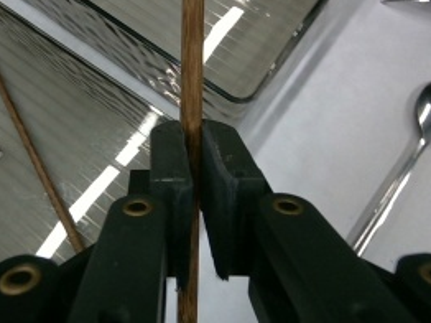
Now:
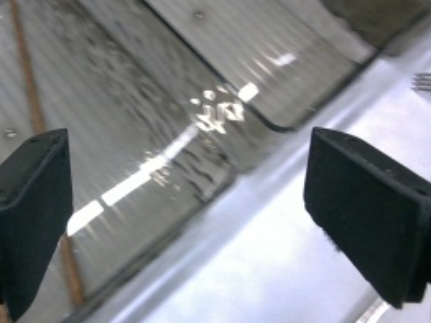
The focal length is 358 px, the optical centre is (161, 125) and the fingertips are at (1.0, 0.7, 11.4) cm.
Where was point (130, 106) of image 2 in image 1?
[101, 99]
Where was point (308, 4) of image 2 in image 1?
out of view
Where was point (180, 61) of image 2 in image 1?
[135, 48]
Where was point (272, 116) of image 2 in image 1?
[234, 80]
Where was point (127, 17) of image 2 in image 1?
[73, 11]
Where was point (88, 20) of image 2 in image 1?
[32, 26]
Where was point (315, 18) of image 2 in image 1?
out of view
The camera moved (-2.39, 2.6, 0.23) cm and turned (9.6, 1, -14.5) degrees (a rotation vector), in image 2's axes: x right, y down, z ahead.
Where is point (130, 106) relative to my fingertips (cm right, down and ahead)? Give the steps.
In image 1: (101, 99)
Lens distortion: small
With the camera's turn undone = (101, 99) rotated by (-9.6, -1, 14.5) degrees = (96, 143)
Parallax in y = 143 - 106 = 37 px
Pixels from centre = 143 - 125 = 18 px
Depth = (focal length * move down - pixels from centre * move ahead) / parallax = (358 * 2.6 - 18 * 0.23) / 37 = (930.8 - 4.14) / 37 = 926.66 / 37 = 25.0 cm
Right of the camera = (x - centre x) * depth / focal length = (130 - 161) * 25.0 / 358 = -2.2 cm
Down from the camera = (y - centre y) * depth / focal length = (106 - 125) * 25.0 / 358 = -1.3 cm
Offset = (right, down, depth) - fingertips = (-2.2, -1.3, 25.0) - (1.0, 0.7, 11.4) = (-3.2, -2.0, 13.6) cm
Is that point where the fingertips would close? no
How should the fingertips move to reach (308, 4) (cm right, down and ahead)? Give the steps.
In image 1: out of view, so can't triangulate
Depth by eye ~ 31.0 cm
Right of the camera = (x - centre x) * depth / focal length = (308 - 161) * 31.0 / 358 = 12.7 cm
Down from the camera = (y - centre y) * depth / focal length = (4 - 125) * 31.0 / 358 = -10.5 cm
Offset = (right, down, depth) - fingertips = (12.7, -10.5, 31.0) - (1.0, 0.7, 11.4) = (11.7, -11.2, 19.6) cm
Is that point where the fingertips would close? no
